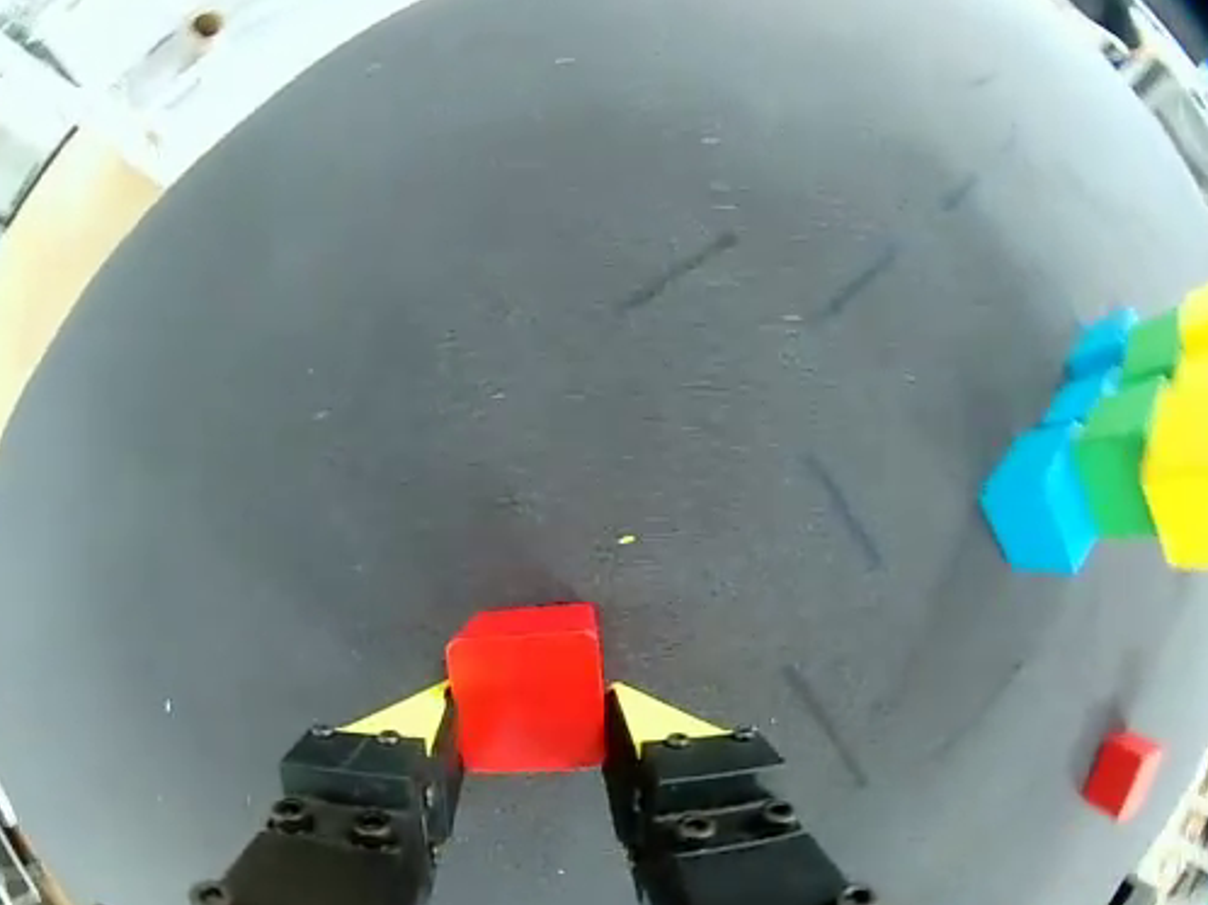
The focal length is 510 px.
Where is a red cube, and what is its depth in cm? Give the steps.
Position in the image: (527, 682)
Opposite edges: (452, 697), (605, 683)
Size in the image = √((605 - 452)² + (697 - 683)²) = 154 px
Actual size ≈ 3.0 cm
Depth = focal length · actual size / size in the image = 510 · 3.0 / 154 = 9.9 cm
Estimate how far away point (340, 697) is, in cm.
12.6
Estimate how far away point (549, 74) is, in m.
0.128
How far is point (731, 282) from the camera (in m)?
0.118
